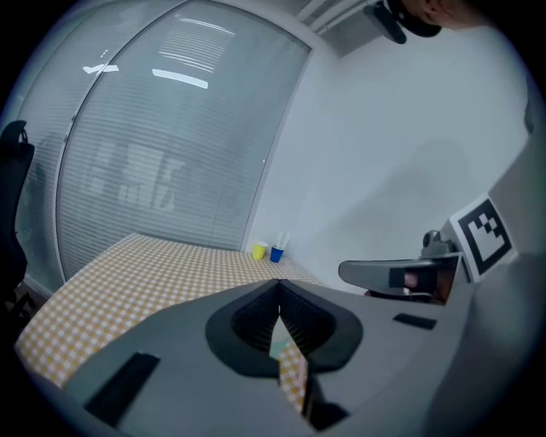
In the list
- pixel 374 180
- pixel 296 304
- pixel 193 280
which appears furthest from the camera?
pixel 374 180

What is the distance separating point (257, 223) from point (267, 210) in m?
0.082

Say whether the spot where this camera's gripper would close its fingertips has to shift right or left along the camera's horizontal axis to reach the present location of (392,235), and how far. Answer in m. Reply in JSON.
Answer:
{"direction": "right", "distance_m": 0.362}

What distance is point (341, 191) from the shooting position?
0.513 meters

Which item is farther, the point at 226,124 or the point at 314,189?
the point at 314,189

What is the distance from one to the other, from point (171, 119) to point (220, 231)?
54.8 cm

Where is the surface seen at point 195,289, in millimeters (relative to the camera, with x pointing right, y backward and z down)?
(-202, -275, 183)

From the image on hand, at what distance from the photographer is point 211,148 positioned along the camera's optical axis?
481mm

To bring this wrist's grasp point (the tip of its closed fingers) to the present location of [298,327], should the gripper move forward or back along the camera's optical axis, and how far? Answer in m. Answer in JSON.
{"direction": "back", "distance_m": 0.034}

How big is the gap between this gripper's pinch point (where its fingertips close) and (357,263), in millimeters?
84

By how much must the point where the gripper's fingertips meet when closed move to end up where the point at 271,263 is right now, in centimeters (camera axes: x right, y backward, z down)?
(-2.3, -49.4, 16.4)

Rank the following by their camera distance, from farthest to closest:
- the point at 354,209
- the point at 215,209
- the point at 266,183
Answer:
the point at 266,183
the point at 215,209
the point at 354,209

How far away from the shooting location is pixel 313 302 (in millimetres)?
66

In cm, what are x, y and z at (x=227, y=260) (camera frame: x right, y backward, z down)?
(-19.2, -49.0, 17.2)

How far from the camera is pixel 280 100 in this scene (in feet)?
1.830

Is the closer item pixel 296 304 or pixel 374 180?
pixel 296 304

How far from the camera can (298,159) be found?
662mm

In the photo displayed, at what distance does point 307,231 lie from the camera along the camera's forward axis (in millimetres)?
667

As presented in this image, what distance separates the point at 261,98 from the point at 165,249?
2.667ft

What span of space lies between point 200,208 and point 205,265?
253 mm

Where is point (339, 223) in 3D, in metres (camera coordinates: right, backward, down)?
(0.272, -0.505, 0.020)

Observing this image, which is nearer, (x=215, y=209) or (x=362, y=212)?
(x=362, y=212)

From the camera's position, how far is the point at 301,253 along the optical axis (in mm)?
677

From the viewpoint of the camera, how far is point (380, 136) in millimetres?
353

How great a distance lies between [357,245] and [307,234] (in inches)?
10.68

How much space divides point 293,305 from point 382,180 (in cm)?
49.3

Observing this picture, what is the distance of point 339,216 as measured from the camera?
513mm
